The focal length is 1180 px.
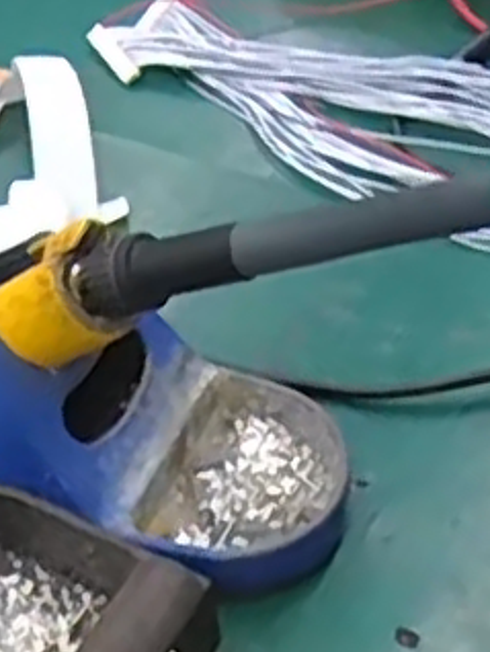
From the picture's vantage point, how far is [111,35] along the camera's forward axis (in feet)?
1.886

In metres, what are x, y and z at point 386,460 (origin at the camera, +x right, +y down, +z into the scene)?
(0.047, 0.044, 0.403)

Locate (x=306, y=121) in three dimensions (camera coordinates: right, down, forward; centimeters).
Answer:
(2.8, -9.4, 53.8)

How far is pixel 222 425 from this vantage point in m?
0.403

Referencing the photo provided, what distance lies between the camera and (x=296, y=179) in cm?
51.1

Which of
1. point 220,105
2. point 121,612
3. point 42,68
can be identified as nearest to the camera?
point 121,612

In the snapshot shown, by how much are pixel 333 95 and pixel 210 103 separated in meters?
0.058

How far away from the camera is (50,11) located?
64.5 cm

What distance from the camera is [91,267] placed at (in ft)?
1.133

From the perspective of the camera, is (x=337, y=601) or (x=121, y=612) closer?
(x=121, y=612)

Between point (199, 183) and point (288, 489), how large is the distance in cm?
18.8

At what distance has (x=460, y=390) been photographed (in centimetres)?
42.4

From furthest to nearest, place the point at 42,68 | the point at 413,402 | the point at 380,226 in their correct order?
the point at 42,68 → the point at 413,402 → the point at 380,226

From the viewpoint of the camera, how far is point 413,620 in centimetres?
36.1

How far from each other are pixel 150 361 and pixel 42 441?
53 millimetres

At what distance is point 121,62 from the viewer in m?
0.569

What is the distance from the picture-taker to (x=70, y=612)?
13.94 inches

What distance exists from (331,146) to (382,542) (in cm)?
20.7

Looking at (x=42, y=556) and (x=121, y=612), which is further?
(x=42, y=556)

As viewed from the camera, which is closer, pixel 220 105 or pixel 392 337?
pixel 392 337

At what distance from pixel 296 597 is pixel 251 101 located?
26.3 cm

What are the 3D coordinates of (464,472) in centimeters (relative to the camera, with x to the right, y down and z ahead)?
(7.2, 4.8, 40.3)

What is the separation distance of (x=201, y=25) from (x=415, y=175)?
0.477 ft
